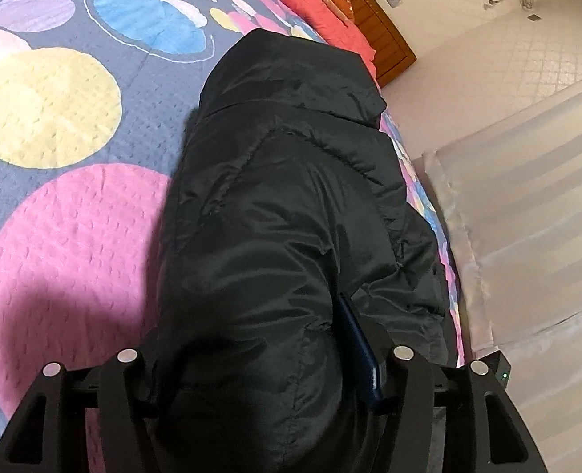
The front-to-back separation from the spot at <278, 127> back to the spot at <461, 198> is 0.781 meters.
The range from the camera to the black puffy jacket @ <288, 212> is 0.092 meters.
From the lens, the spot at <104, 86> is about 0.127 meters away.
